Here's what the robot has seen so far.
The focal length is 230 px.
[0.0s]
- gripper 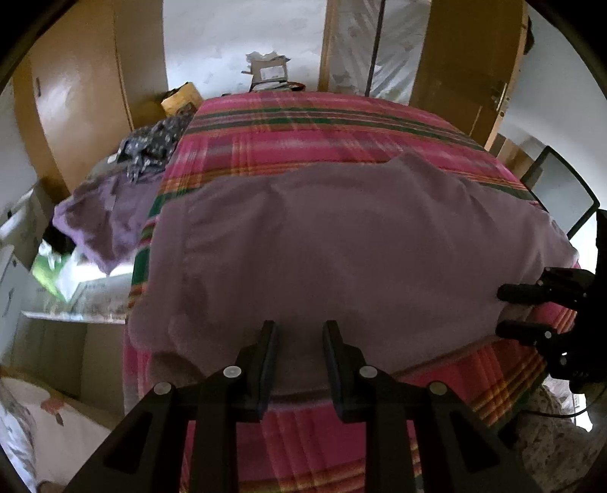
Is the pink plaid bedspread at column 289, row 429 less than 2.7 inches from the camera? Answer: no
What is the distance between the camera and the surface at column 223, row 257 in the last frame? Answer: about 5.3 inches
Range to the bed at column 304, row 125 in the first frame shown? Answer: about 13.0 inches
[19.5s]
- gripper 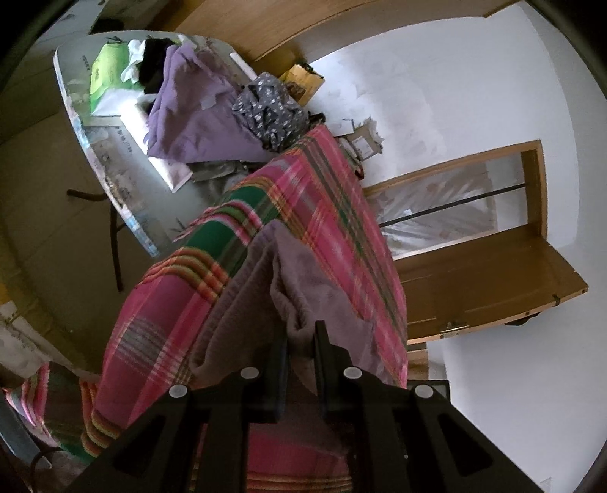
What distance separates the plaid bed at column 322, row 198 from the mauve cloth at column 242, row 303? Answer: about 11.1 inches
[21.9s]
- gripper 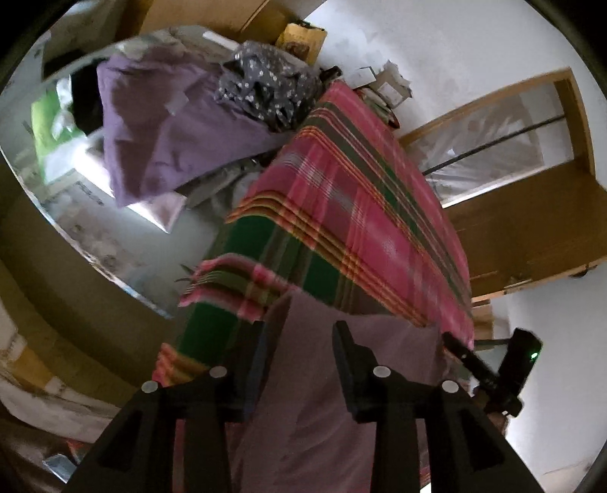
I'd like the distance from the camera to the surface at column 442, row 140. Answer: about 50.8 inches
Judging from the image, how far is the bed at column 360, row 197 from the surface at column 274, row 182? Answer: about 4.9 inches
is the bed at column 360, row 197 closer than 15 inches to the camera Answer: yes
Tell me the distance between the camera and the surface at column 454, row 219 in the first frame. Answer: about 7.9 inches
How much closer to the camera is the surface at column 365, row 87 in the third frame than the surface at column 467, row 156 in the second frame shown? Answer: 7.7 inches
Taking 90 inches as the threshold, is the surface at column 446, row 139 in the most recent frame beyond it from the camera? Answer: no
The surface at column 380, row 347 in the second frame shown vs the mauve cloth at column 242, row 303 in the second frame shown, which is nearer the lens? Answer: the mauve cloth at column 242, row 303 in the second frame shown
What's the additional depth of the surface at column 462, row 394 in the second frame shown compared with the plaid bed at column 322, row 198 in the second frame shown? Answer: about 24.3 inches
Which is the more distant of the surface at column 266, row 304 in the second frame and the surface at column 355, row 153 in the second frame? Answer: the surface at column 355, row 153 in the second frame
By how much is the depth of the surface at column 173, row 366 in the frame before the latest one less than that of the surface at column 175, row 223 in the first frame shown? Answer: 1.1 inches
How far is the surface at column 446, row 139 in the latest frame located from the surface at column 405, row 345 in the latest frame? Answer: about 68.3 inches
